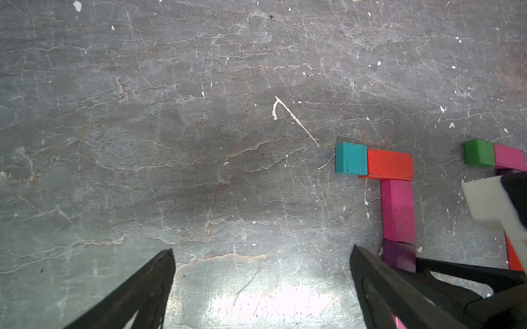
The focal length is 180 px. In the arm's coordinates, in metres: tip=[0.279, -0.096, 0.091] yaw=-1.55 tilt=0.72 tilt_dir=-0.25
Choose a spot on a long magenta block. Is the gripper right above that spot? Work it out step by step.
Long magenta block: pixel (396, 190)
Where the gripper would land: (242, 234)
Offset right in the picture ≈ 0.164 m
Offset up in the picture ≈ 0.040 m
Picture right, in the arm's axes = (cos(yaw), sin(yaw)) = (cos(-1.55), sin(-1.55)) = (0.021, -1.000)
Picture up, in the arm's axes = (-sin(yaw), cos(yaw)) = (1.000, 0.021)
Move = offset right × picture right + offset up × picture up = 0.164 × (0.021, -1.000) + 0.040 × (1.000, 0.021) = (0.043, -0.163) m
New position = tip + move = (0.279, -0.096) + (0.043, -0.163) = (0.322, -0.259) m
Distance to move = √(0.043² + (-0.163)²) = 0.169 m
Lined up (within 0.02 m)? 0.169 ≥ 0.02, so no
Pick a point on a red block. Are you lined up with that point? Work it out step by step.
Red block: pixel (388, 165)
Where the gripper would land: (242, 234)
Offset right in the picture ≈ 0.156 m
Offset up in the picture ≈ 0.065 m
Picture right, in the arm's axes = (cos(yaw), sin(yaw)) = (cos(-1.55), sin(-1.55)) = (0.021, -1.000)
Picture up, in the arm's axes = (-sin(yaw), cos(yaw)) = (1.000, 0.021)
Move = offset right × picture right + offset up × picture up = 0.156 × (0.021, -1.000) + 0.065 × (1.000, 0.021) = (0.068, -0.155) m
New position = tip + move = (0.279, -0.096) + (0.068, -0.155) = (0.347, -0.251) m
Distance to move = √(0.068² + (-0.155)²) = 0.169 m
Lined up (within 0.02 m)? 0.169 ≥ 0.02, so no
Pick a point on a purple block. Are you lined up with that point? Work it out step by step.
Purple block: pixel (398, 251)
Where the gripper would land: (242, 234)
Offset right in the picture ≈ 0.160 m
Offset up in the picture ≈ -0.019 m
Picture right, in the arm's axes = (cos(yaw), sin(yaw)) = (cos(-1.55), sin(-1.55)) = (0.021, -1.000)
Picture up, in the arm's axes = (-sin(yaw), cos(yaw)) = (1.000, 0.021)
Move = offset right × picture right + offset up × picture up = 0.160 × (0.021, -1.000) + (-0.019) × (1.000, 0.021) = (-0.016, -0.160) m
New position = tip + move = (0.279, -0.096) + (-0.016, -0.160) = (0.263, -0.256) m
Distance to move = √((-0.016)² + (-0.160)²) = 0.161 m
Lined up (within 0.02 m)? 0.161 ≥ 0.02, so no
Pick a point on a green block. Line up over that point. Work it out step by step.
Green block: pixel (478, 149)
Where the gripper would land: (242, 234)
Offset right in the picture ≈ 0.303 m
Offset up in the picture ≈ 0.090 m
Picture right, in the arm's axes = (cos(yaw), sin(yaw)) = (cos(-1.55), sin(-1.55)) = (0.021, -1.000)
Picture up, in the arm's axes = (-sin(yaw), cos(yaw)) = (1.000, 0.021)
Move = offset right × picture right + offset up × picture up = 0.303 × (0.021, -1.000) + 0.090 × (1.000, 0.021) = (0.096, -0.301) m
New position = tip + move = (0.279, -0.096) + (0.096, -0.301) = (0.375, -0.397) m
Distance to move = √(0.096² + (-0.301)²) = 0.316 m
Lined up before the move (within 0.02 m)? 0.316 ≥ 0.02, so no
